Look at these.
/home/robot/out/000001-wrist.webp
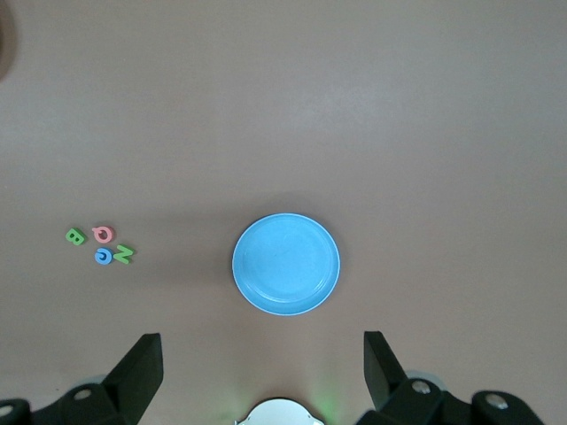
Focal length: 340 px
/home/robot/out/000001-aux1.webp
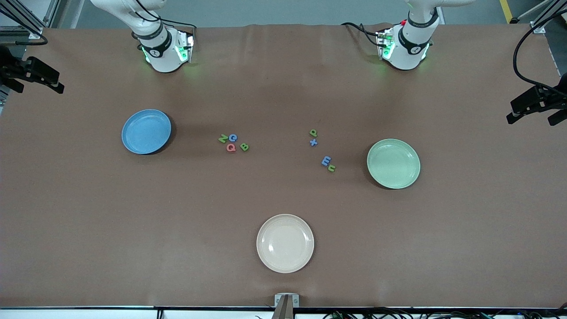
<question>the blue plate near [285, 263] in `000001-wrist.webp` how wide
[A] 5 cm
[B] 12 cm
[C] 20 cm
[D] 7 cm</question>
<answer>C</answer>
